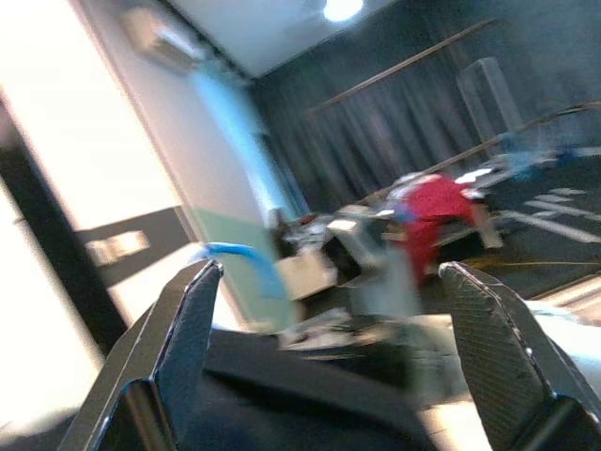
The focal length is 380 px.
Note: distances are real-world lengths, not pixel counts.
Q1. What's the distance between the point at (x=146, y=356) and the point at (x=547, y=360)? Round it.
A1. Approximately 7 cm.

Q2. distance camera the point at (x=555, y=375)
Round it.
A2. That's 7 cm.

Q3. What's the camera's distance to the point at (x=159, y=405)? Round it.
A3. It's roughly 7 cm from the lens.

